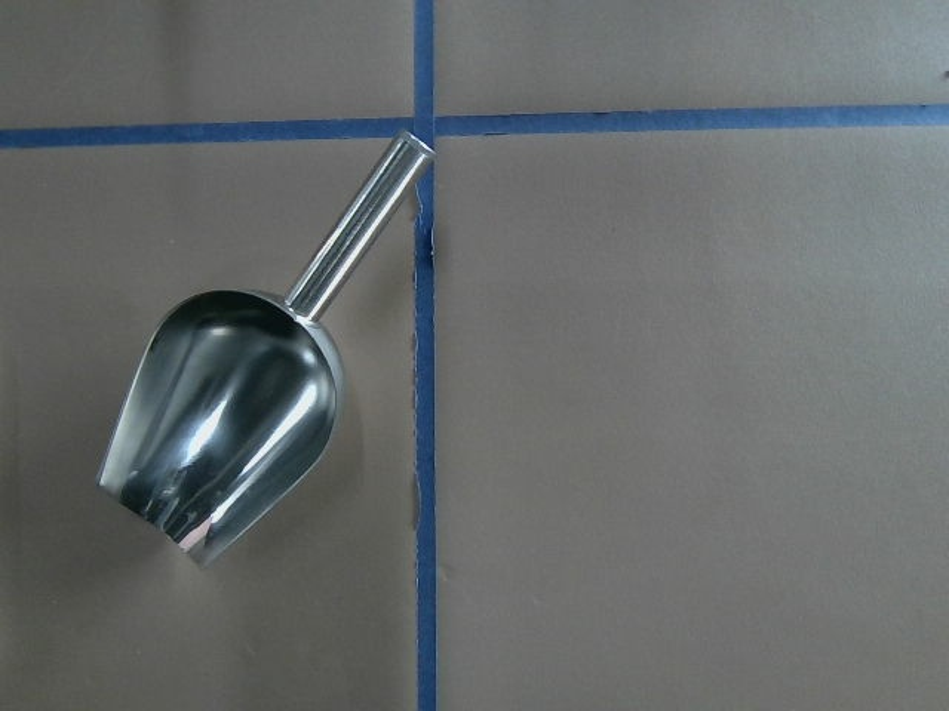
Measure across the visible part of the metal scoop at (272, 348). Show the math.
Physical size: about 22.8 cm
Edge pixels: (142, 517), (427, 147)
Size in pixels = sqrt((427 - 142)^2 + (517 - 147)^2) = 467 px
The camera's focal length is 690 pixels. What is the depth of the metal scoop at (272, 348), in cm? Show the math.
Depth = focal length * physical size / size in pixels = 690 * 22.8 / 467 = 33.7 cm
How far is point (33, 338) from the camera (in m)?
0.36
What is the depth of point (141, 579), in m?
0.36
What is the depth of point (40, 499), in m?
0.37
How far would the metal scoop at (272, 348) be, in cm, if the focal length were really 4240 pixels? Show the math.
Depth = focal length * physical size / size in pixels = 4240 * 22.8 / 467 = 207.0 cm
